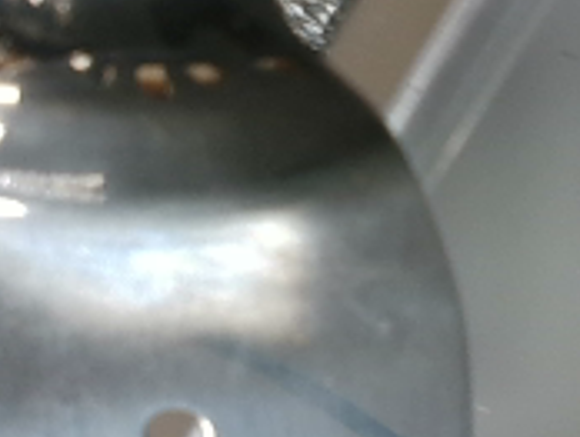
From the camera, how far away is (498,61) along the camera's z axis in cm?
14.5

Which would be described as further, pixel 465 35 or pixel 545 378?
pixel 545 378

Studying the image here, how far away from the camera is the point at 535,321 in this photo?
0.169 metres

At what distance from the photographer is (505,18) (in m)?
0.142

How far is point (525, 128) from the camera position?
15.1 cm

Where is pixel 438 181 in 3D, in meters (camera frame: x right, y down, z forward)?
(0.023, -0.006, 0.154)

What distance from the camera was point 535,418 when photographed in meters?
0.179

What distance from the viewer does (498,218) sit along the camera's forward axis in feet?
0.520

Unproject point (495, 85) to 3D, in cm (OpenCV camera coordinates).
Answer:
(3.0, -1.9, 14.7)

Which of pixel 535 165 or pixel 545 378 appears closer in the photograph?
pixel 535 165

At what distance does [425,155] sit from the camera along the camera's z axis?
0.152 meters

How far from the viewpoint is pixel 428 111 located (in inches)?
5.85

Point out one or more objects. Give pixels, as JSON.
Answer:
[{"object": "spatula", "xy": [155, 331]}]

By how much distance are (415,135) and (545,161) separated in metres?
0.021

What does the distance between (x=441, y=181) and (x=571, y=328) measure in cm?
3.8

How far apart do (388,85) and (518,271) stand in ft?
0.128
